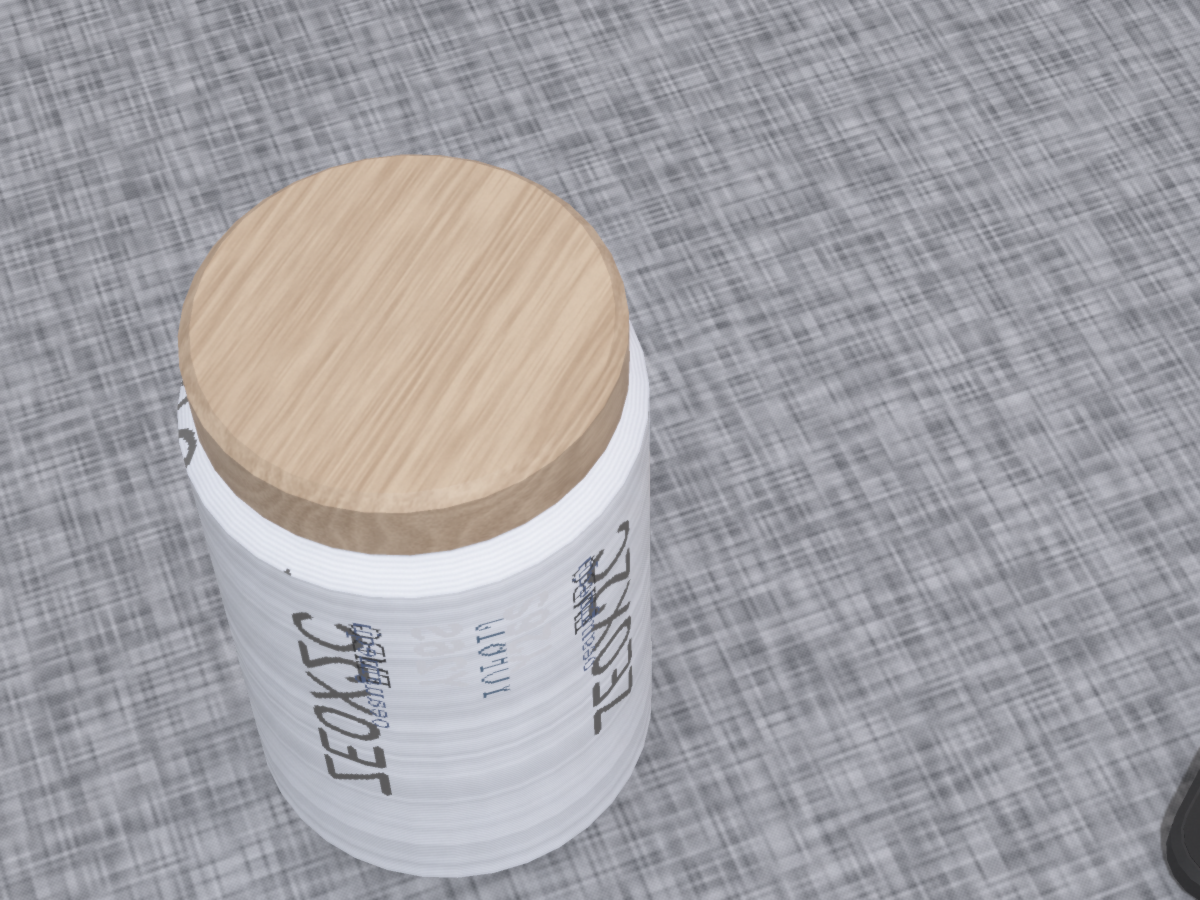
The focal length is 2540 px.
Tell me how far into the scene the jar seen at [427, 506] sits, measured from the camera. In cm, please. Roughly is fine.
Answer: 36
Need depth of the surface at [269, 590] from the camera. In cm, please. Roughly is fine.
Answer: 38
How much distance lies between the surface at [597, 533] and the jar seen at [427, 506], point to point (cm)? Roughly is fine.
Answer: 3
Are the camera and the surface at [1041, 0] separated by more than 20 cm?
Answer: yes
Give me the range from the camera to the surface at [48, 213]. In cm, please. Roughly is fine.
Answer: 54
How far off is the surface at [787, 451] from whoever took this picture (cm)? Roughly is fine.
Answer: 50
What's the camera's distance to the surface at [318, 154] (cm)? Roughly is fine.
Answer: 55
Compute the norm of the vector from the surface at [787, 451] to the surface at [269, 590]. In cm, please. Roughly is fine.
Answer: 15
